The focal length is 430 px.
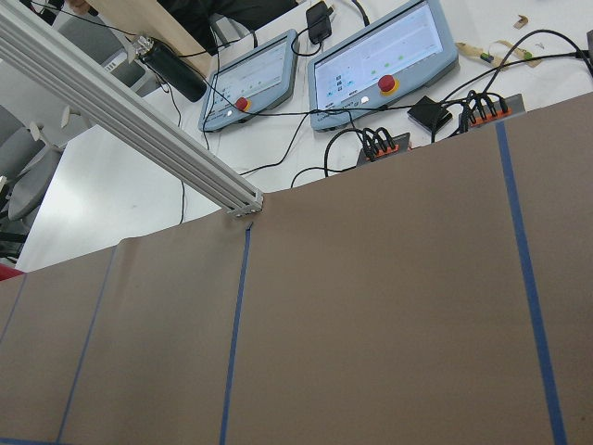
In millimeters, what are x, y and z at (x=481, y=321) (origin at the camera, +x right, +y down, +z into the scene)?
(191, 104, 446)

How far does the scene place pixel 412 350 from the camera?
0.473m

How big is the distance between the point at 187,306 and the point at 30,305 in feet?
1.942

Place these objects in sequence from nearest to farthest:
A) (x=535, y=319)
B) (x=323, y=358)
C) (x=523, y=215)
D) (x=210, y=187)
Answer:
1. (x=535, y=319)
2. (x=523, y=215)
3. (x=323, y=358)
4. (x=210, y=187)

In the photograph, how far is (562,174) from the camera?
0.463 meters

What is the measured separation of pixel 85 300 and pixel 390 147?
70.8 cm

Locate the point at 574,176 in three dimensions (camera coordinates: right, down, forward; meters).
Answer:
(0.295, -0.047, 0.454)

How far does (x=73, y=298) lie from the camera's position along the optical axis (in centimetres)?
95.1

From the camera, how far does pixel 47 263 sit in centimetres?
134.8

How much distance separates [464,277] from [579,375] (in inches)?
5.47

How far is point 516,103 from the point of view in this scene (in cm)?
62.2

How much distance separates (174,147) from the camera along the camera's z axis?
58.5 centimetres

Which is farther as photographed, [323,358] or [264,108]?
[264,108]

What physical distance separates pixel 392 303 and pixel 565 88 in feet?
1.346

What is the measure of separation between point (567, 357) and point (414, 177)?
0.897 feet

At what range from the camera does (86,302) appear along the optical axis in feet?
2.999

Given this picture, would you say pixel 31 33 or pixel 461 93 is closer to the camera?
pixel 31 33

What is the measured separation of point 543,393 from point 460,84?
0.517 meters

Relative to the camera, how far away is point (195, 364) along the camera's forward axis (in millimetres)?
652

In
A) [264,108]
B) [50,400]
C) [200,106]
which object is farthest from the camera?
[200,106]

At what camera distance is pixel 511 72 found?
2.227ft

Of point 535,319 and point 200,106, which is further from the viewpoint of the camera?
point 200,106

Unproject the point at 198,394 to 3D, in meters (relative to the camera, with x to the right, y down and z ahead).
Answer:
(-0.144, 0.252, 0.622)
